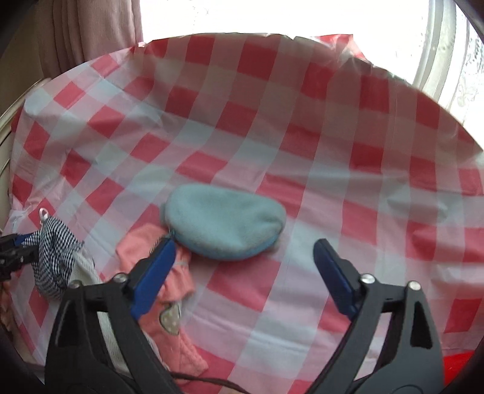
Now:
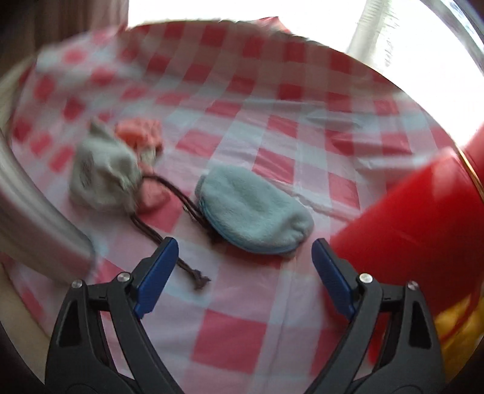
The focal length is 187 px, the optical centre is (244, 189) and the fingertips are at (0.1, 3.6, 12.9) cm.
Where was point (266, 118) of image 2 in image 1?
[340, 202]
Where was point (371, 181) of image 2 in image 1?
[443, 296]
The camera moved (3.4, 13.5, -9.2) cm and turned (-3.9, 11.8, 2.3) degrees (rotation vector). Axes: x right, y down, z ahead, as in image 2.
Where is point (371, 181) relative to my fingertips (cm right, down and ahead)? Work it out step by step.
Match in image 1: (443, 296)
Lens distortion: too large to triangulate
Estimated depth ≈ 25.3 cm
Right of the camera ≈ 20.8 cm
Down from the camera ≈ -1.3 cm
Offset = (right, down, depth) - fingertips = (20.8, -1.3, 25.3) - (0.1, 3.6, 12.9) = (20.7, -4.9, 12.4) cm
Between the fingers? no
